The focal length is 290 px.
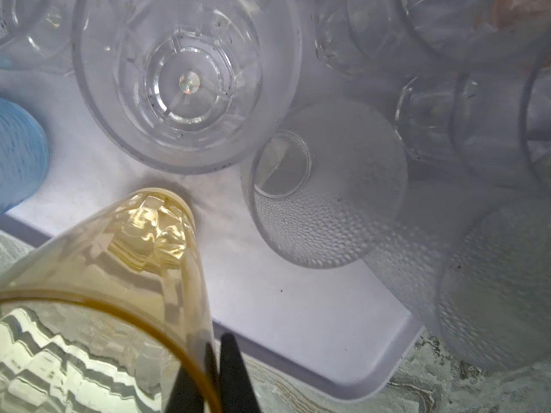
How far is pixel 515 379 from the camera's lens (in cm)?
32.5

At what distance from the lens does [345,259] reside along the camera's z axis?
0.482ft

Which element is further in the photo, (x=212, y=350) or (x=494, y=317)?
(x=494, y=317)

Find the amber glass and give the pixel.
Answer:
(82, 315)

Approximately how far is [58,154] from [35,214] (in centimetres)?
4.2

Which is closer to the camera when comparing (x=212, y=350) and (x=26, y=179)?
(x=212, y=350)

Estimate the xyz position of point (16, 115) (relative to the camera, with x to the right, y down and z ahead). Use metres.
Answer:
(-0.146, -0.048, 0.134)

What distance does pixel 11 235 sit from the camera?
16.1 centimetres

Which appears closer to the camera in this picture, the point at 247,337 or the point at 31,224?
the point at 31,224

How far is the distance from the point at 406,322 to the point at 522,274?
13.8 centimetres

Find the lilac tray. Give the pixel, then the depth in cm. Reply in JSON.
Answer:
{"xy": [304, 315], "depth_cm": 24.5}

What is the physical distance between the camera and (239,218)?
0.211 metres

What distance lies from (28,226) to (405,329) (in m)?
0.300

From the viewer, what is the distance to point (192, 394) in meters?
0.064

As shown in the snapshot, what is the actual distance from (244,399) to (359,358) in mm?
226

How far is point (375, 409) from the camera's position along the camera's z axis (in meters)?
0.290

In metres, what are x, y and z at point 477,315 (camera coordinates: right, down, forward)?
(0.084, 0.043, 0.148)

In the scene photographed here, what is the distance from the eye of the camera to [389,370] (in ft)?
0.877

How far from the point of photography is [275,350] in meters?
0.243
